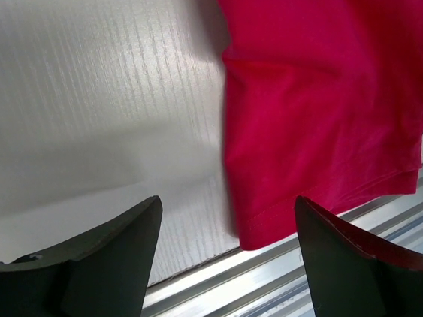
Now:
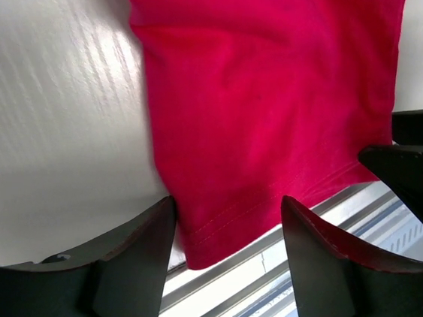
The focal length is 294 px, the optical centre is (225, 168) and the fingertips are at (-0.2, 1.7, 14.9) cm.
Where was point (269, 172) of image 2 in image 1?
[312, 177]
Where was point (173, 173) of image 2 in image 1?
[238, 171]
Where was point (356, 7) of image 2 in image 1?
[396, 47]
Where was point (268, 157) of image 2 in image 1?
[313, 165]
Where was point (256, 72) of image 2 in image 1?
[309, 96]
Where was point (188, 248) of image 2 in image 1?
[243, 232]
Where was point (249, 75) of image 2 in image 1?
[303, 99]
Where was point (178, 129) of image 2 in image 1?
[246, 138]
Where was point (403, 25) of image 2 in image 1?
out of view
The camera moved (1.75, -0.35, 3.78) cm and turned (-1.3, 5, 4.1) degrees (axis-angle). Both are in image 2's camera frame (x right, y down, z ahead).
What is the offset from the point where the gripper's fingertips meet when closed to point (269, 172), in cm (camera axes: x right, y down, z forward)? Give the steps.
Same point in image 1: (312, 177)
Lens distortion: small, but there's too little parallax to triangulate reliably
Estimated depth: about 16.4 cm
Right of the camera = (x - centre x) * depth / focal length = (269 - 225) * 16.4 / 294 = 2.5 cm
Down from the camera = (y - centre y) * depth / focal length = (172 - 168) * 16.4 / 294 = 0.2 cm
Offset = (right, down, depth) - fingertips = (2.5, 0.2, 16.4) - (-0.2, 1.7, 14.9) = (2.7, -1.5, 1.5) cm
If I closed now, would that point be between the fingertips? no
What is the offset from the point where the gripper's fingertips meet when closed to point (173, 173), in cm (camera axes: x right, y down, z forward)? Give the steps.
Same point in image 1: (238, 171)
Lens distortion: small
Corrected for the turn = (238, 171) rotated by (1.3, -5, -4.1) degrees = (212, 164)
Shift in x = 212 - 173 = 39 px
Pixels from centre = 212 - 225 = -13 px
Depth = (focal length * move right - pixels from centre * move ahead) / shift = (294 * 1.75 - (-13) * 3.78) / 39 = (514.5 - (-49.14)) / 39 = 563.64 / 39 = 14.5 cm
Right of the camera = (x - centre x) * depth / focal length = (173 - 225) * 14.5 / 294 = -2.6 cm
Down from the camera = (y - centre y) * depth / focal length = (173 - 168) * 14.5 / 294 = 0.2 cm
Offset = (right, down, depth) - fingertips = (-2.6, 0.2, 14.5) - (-0.2, 1.7, 14.9) = (-2.4, -1.5, -0.4) cm
If I closed now, would that point be between the fingertips? maybe
